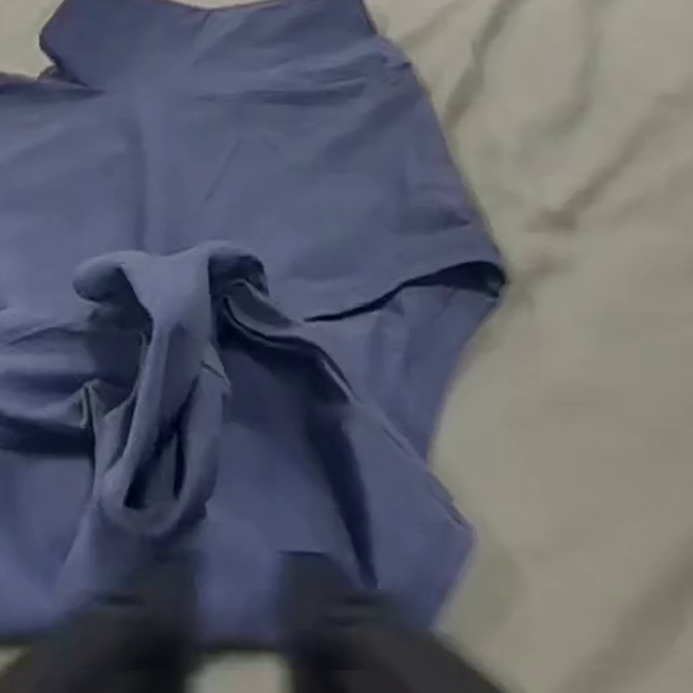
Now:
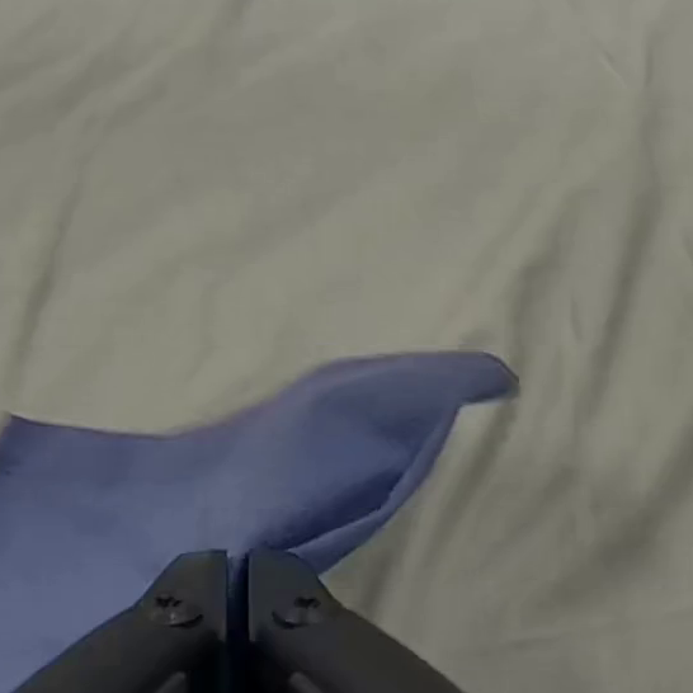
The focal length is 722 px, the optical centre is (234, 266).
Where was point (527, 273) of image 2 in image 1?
[444, 21]
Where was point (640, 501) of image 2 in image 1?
[507, 88]
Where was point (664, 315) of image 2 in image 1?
[524, 35]
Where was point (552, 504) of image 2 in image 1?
[456, 88]
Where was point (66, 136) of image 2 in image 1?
out of view
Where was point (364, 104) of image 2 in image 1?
out of view
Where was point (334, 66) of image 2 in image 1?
out of view
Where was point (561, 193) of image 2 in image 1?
out of view
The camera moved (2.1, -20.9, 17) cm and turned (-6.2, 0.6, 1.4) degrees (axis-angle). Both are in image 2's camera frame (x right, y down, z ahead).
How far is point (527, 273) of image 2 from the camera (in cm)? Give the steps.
Match in image 1: (444, 21)
Lens distortion: too large to triangulate
Estimated depth: about 24.7 cm
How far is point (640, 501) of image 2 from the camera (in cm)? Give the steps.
Match in image 1: (507, 88)
Lens distortion: too large to triangulate
Estimated depth: about 18.6 cm
